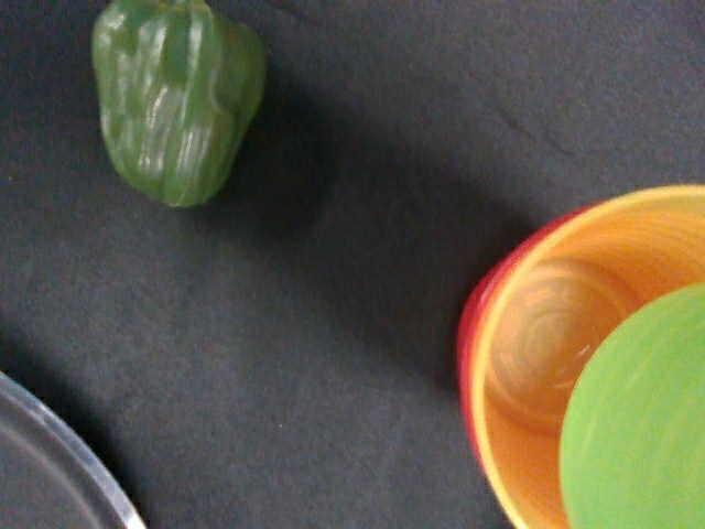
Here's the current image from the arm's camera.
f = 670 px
Depth reading at point [571, 207] (mm)? Roughly is fine. Spell it out. two hundred twenty millimetres
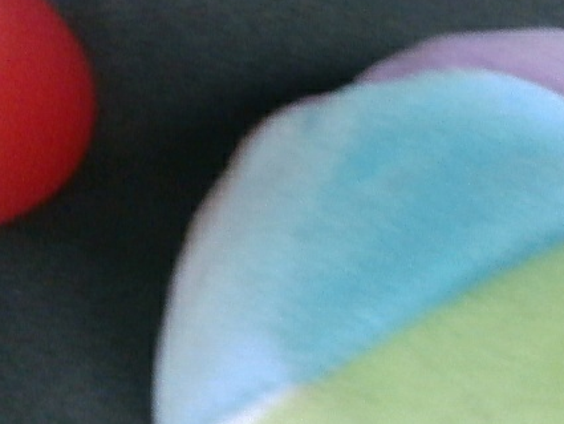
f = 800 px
Depth reading at point [179, 403] (mm)? Roughly is fine. Spell it out. one hundred seventeen millimetres
